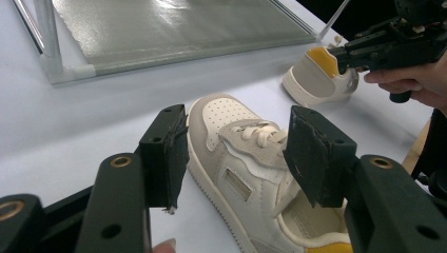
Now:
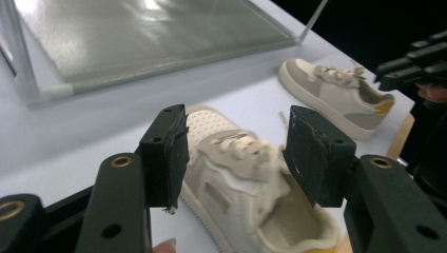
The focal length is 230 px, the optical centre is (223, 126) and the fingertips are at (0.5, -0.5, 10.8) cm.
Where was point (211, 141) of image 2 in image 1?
[233, 129]
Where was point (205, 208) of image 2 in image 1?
[223, 195]
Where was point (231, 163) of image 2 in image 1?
[254, 151]
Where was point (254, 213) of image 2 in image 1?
[277, 201]
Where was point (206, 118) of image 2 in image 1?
[226, 106]
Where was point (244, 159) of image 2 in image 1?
[267, 147]
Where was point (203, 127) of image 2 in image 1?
[224, 114]
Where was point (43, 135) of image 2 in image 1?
[66, 113]
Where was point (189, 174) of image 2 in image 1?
[208, 160]
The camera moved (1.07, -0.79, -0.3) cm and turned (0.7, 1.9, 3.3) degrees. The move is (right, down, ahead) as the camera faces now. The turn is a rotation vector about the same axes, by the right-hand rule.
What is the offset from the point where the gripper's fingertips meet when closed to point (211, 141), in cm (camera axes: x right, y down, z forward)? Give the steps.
Same point in image 1: (233, 129)
Lens distortion: small
Corrected for the turn = (233, 129) rotated by (-0.7, -1.9, -3.3) degrees = (226, 131)
Parallax in x = 226 - 211 = 15 px
Pixels from centre = 226 - 223 = 3 px
Depth = (focal length × move right - pixels from centre × move ahead) / parallax = (230 × 1.07 - 3 × (-0.3)) / 15 = (246.1 - (-0.9)) / 15 = 247 / 15 = 16.5 cm
Right of the camera = (x - centre x) × depth / focal length = (211 - 223) × 16.5 / 230 = -0.9 cm
Down from the camera = (y - centre y) × depth / focal length = (141 - 126) × 16.5 / 230 = 1.1 cm
From the fingertips = (right, down, depth) - fingertips = (-0.9, 1.1, 16.5) - (0.5, -0.5, 10.8) = (-1.4, 1.6, 5.7) cm
Between the fingers? no
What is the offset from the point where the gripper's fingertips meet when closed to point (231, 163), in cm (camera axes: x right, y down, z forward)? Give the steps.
Same point in image 1: (254, 151)
Lens distortion: small
Corrected for the turn = (254, 151) rotated by (-0.7, -1.9, -3.3) degrees = (248, 152)
Parallax in x = 248 - 231 = 17 px
Pixels from centre = 248 - 223 = 25 px
Depth = (focal length × move right - pixels from centre × move ahead) / parallax = (230 × 1.07 - 25 × (-0.3)) / 17 = (246.1 - (-7.5)) / 17 = 253.6 / 17 = 14.9 cm
Right of the camera = (x - centre x) × depth / focal length = (231 - 223) × 14.9 / 230 = 0.5 cm
Down from the camera = (y - centre y) × depth / focal length = (163 - 126) × 14.9 / 230 = 2.4 cm
From the fingertips = (right, down, depth) - fingertips = (0.5, 2.4, 14.9) - (0.5, -0.5, 10.8) = (0.0, 2.9, 4.1) cm
Between the fingers? no
